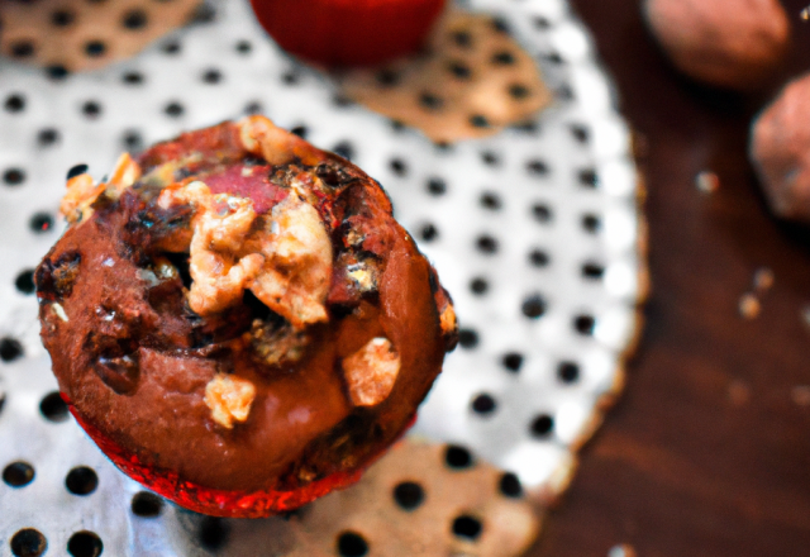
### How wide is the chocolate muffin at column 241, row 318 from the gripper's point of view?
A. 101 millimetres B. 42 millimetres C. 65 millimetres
C. 65 millimetres

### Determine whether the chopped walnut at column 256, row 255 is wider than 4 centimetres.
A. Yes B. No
B. No

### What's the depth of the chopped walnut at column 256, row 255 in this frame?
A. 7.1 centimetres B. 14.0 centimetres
B. 14.0 centimetres

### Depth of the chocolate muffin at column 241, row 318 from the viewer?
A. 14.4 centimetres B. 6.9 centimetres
A. 14.4 centimetres

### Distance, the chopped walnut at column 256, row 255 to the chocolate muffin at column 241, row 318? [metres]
0.011 metres

